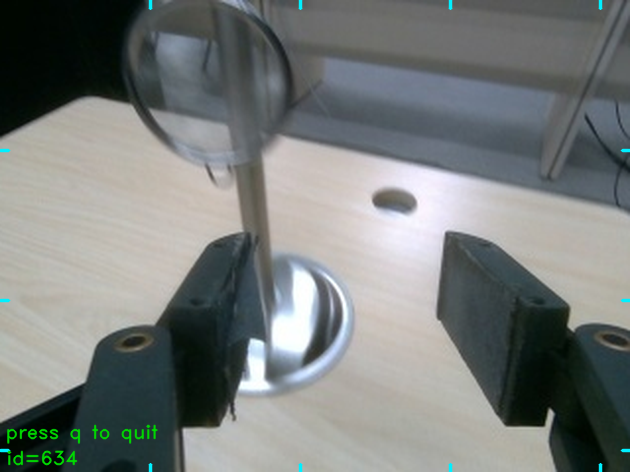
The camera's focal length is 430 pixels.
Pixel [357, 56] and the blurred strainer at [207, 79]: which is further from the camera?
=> pixel [357, 56]
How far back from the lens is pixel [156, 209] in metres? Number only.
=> 0.47
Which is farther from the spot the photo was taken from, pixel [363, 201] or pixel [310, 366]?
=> pixel [363, 201]
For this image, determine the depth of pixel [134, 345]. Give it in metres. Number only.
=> 0.07
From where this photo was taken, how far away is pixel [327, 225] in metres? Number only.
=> 0.45
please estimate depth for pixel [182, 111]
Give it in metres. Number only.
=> 0.20
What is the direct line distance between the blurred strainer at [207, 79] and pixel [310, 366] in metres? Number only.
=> 0.22
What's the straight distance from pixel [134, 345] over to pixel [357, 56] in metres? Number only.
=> 1.71
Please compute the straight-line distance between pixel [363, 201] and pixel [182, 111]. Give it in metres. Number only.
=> 0.30
